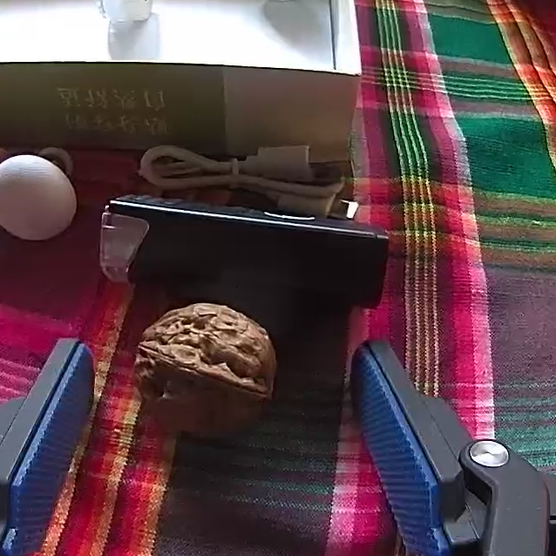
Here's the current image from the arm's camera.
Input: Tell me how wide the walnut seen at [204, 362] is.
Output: 2.9 cm
